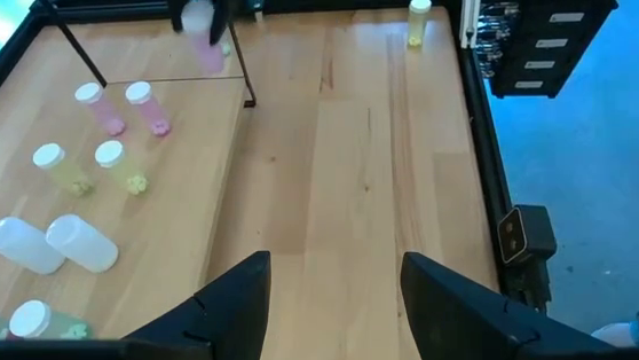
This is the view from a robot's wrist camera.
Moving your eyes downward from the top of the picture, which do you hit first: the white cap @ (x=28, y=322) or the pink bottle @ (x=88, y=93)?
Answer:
the pink bottle
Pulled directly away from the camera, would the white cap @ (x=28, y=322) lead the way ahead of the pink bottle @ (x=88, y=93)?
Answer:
no
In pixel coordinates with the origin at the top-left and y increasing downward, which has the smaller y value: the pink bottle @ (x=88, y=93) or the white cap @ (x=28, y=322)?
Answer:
the pink bottle
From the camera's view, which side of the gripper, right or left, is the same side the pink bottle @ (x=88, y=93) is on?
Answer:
left
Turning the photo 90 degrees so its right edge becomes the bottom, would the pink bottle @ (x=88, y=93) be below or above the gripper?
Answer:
above
